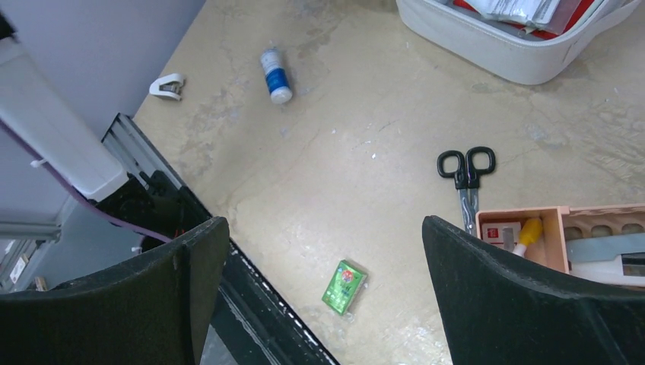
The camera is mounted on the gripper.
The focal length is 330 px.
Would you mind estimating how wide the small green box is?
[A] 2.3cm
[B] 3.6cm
[B]
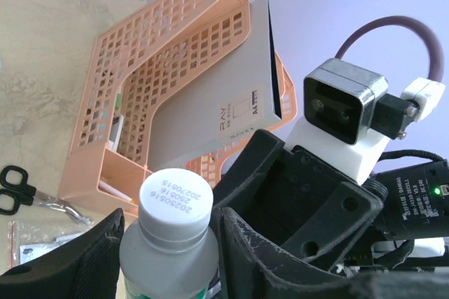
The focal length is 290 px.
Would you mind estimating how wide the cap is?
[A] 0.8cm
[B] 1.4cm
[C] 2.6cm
[C]
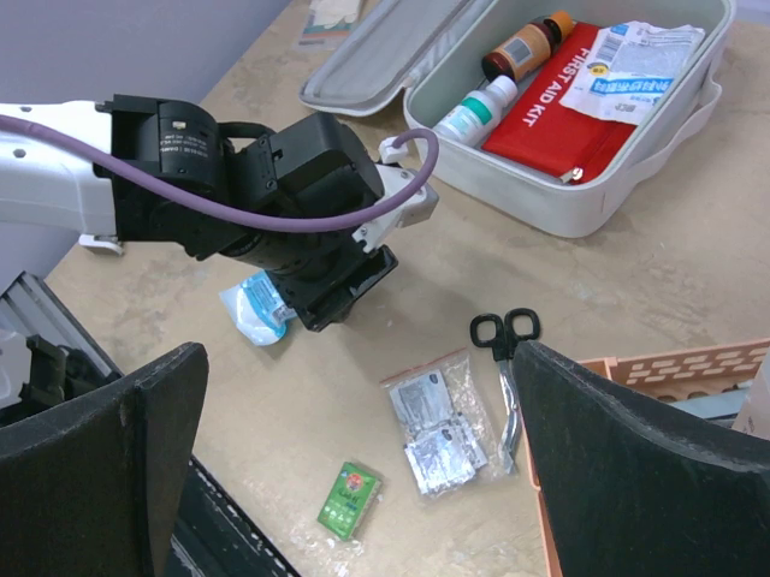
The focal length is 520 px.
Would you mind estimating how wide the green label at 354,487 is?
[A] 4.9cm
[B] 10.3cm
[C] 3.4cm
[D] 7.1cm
[C]
